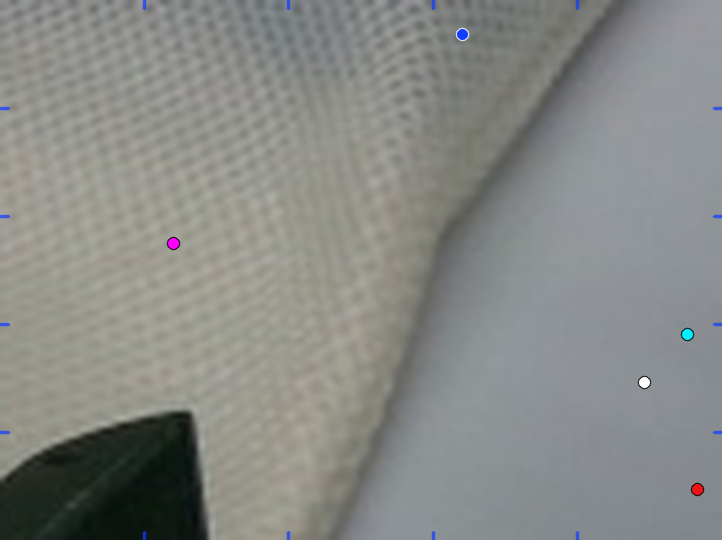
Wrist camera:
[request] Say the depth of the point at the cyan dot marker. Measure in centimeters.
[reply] 20.0 cm.
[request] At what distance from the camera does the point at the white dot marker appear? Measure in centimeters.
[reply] 19.4 cm.
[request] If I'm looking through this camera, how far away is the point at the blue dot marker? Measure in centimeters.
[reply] 23.1 cm.
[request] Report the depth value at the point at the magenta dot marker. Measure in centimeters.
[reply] 22.8 cm.
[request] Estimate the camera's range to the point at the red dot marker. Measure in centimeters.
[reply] 17.7 cm.
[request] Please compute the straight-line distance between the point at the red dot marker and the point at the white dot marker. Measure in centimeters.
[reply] 2.4 cm.
